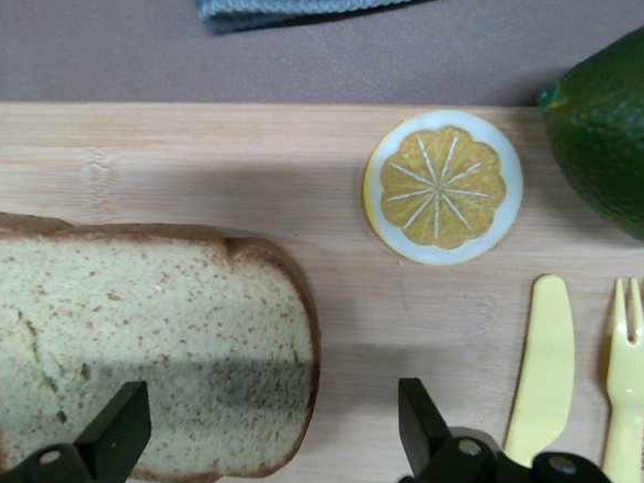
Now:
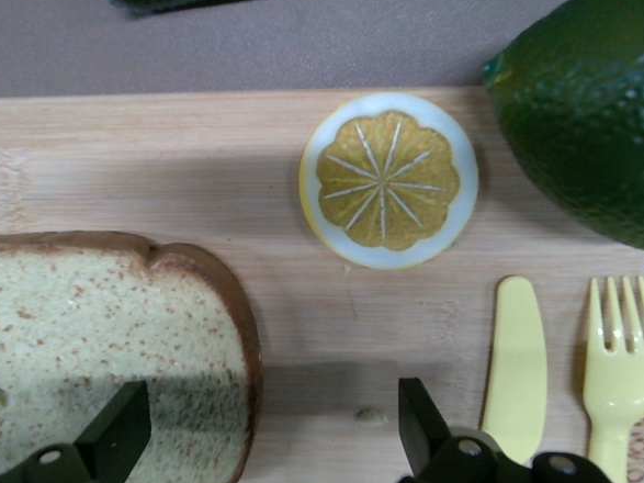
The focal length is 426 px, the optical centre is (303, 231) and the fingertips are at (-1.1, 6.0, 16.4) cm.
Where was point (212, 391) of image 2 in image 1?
[279, 370]
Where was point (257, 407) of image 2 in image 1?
[317, 386]
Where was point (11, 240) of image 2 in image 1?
[105, 230]
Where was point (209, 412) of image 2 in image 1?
[275, 389]
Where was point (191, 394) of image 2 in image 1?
[260, 372]
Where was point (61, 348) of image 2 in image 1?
[145, 328]
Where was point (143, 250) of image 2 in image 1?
[224, 242]
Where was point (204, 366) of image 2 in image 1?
[273, 347]
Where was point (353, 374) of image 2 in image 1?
[400, 360]
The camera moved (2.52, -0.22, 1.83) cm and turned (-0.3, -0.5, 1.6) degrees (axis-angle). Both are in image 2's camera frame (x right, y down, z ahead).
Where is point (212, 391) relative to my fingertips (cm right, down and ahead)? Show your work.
Same point in image 1: (279, 370)
Lens distortion: small
Without the rotation = (279, 370) rotated by (0.3, 0.5, -1.6) degrees = (287, 368)
Parallax in x = 287 − 212 = 75 px
Pixels from centre = 287 − 303 = -16 px
Depth = (focal length × move right − pixels from centre × move ahead) ÷ parallax = (426 × 2.52 − (-16) × 1.83) ÷ 75 = (1073.52 − (-29.28)) ÷ 75 = 1102.8 ÷ 75 = 14.7 cm
Right of the camera = (x − centre x) × depth ÷ focal length = (212 − 303) × 14.7 ÷ 426 = -3.1 cm
Down from the camera = (y − centre y) × depth ÷ focal length = (391 − 231) × 14.7 ÷ 426 = 5.5 cm
Offset = (right, down, depth) − fingertips = (-3.1, 5.5, 14.7) − (-1.1, 6.0, 16.4) = (-2.0, -0.5, -1.7) cm
Between the fingers? maybe
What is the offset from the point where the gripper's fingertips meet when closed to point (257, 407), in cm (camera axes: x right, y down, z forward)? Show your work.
Same point in image 1: (317, 386)
Lens distortion: small
Without the rotation = (317, 386) rotated by (0.3, 0.5, -1.6) degrees = (325, 383)
Parallax in x = 325 − 257 = 68 px
Pixels from centre = 325 − 303 = 22 px
Depth = (focal length × move right − pixels from centre × move ahead) ÷ parallax = (426 × 2.52 − 22 × 1.83) ÷ 68 = (1073.52 − 40.26) ÷ 68 = 1033.26 ÷ 68 = 15.2 cm
Right of the camera = (x − centre x) × depth ÷ focal length = (257 − 303) × 15.2 ÷ 426 = -1.6 cm
Down from the camera = (y − centre y) × depth ÷ focal length = (407 − 231) × 15.2 ÷ 426 = 6.3 cm
Offset = (right, down, depth) − fingertips = (-1.6, 6.3, 15.2) − (-1.1, 6.0, 16.4) = (-0.5, 0.3, -1.2) cm
Between the fingers? yes
